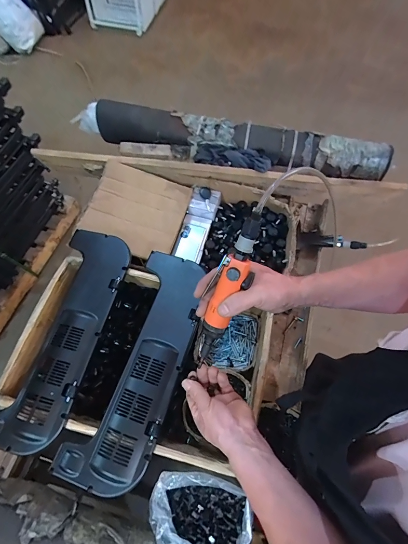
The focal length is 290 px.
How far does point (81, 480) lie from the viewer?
51.3 centimetres

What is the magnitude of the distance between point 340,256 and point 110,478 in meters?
0.826

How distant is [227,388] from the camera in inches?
20.83

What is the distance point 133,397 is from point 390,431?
16.88 inches

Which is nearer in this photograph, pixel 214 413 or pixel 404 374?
pixel 404 374

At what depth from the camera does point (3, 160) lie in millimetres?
1489

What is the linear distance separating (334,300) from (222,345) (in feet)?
1.171

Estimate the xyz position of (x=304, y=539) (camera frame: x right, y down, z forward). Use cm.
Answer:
(12.4, 32.9, 35.7)

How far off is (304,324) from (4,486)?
777 mm

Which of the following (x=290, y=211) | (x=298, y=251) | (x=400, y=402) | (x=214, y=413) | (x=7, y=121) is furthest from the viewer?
(x=7, y=121)

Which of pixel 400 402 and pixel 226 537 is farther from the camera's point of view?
pixel 226 537

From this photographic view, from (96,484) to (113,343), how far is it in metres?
0.298

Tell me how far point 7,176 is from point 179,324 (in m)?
1.491

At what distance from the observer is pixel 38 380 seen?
0.577 m

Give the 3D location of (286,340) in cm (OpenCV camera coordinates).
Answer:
(24.1, 19.9, 84.5)

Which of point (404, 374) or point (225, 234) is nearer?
point (404, 374)

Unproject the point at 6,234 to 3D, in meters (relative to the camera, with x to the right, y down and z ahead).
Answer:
(-1.124, -0.214, 1.650)

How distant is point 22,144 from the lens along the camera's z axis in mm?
1398

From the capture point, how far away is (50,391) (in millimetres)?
569

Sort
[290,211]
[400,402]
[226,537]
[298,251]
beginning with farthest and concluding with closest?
[298,251] > [290,211] > [226,537] > [400,402]

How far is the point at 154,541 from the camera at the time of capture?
0.501 metres

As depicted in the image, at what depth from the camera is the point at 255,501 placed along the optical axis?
1.300 ft

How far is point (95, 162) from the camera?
88.0 centimetres
